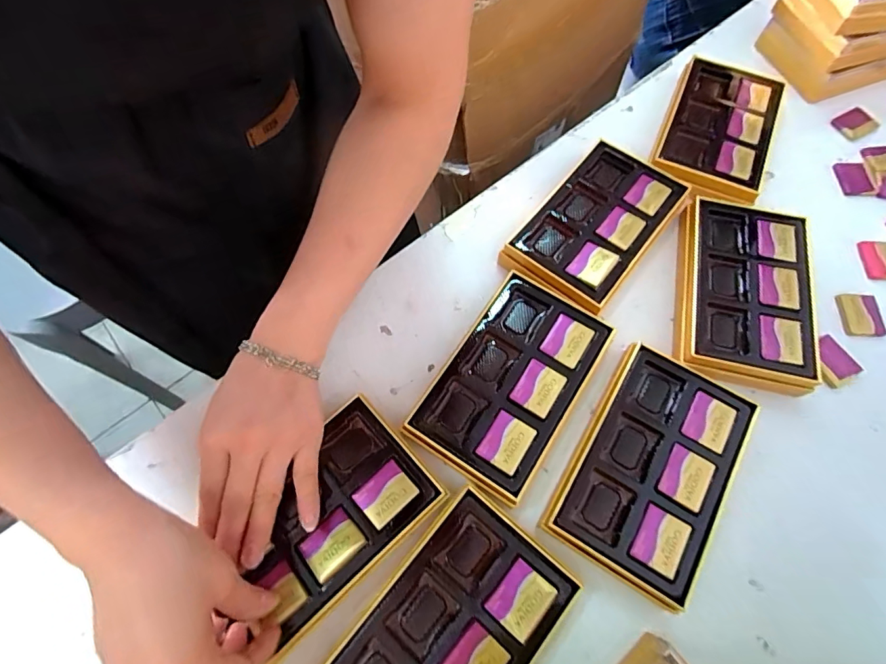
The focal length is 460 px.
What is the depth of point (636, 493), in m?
0.336
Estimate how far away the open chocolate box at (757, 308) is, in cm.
40.7
